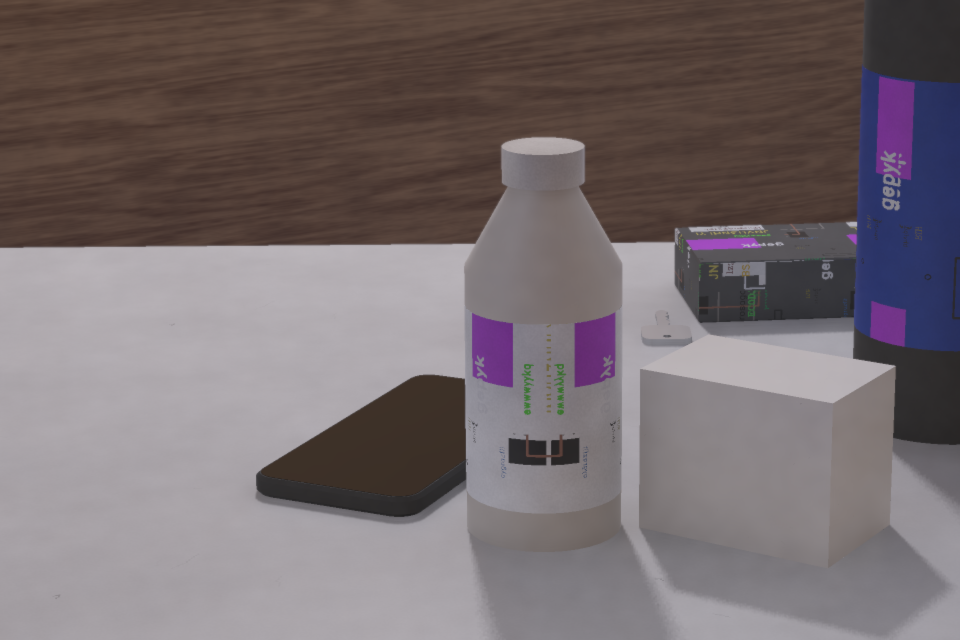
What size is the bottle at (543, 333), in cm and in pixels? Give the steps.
True size ≈ 15.1 cm
Endpoints: (543, 137), (543, 551)
Apparent size = 551 - 137 = 414 px
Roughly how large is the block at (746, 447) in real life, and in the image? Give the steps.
True size ≈ 9.5 cm
Endpoints: (640, 429), (891, 472)
Apparent size = √((891 - 640)² + (472 - 429)²) = 255 px
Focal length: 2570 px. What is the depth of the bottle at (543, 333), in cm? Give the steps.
Depth = focal length · true size / apparent size = 2570 · 15.1 / 414 = 93.7 cm
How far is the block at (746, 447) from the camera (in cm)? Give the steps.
Depth = focal length · true size / apparent size = 2570 · 9.5 / 255 = 95.7 cm
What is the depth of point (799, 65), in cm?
385.7
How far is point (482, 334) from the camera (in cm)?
92.8
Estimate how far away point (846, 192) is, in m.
3.958
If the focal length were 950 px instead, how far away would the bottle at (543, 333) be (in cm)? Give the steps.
Depth = focal length · true size / apparent size = 950 · 15.1 / 414 = 34.6 cm
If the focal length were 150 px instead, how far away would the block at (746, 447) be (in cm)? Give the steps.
Depth = focal length · true size / apparent size = 150 · 9.5 / 255 = 5.6 cm
